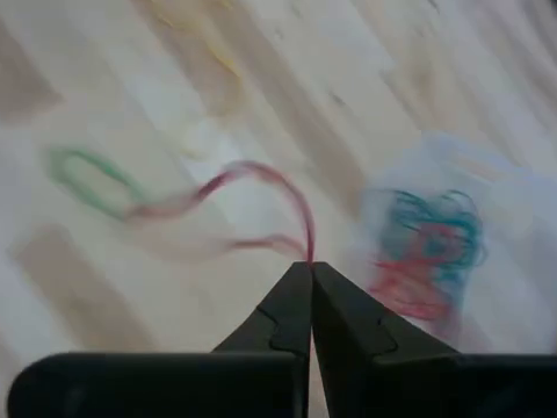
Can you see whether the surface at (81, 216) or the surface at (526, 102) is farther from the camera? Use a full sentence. When the surface at (81, 216) and the surface at (526, 102) are compared by camera distance, the farther is the surface at (526, 102).
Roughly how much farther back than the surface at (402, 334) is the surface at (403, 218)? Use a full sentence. The front-to-back separation from the surface at (402, 334) back to the surface at (403, 218) is 27.1 cm.
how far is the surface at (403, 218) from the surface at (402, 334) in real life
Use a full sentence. A string stretched from the surface at (402, 334) to the surface at (403, 218) would measure 28.5 cm.
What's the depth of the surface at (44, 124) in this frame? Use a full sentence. The surface at (44, 124) appears at a camera distance of 26.8 cm.
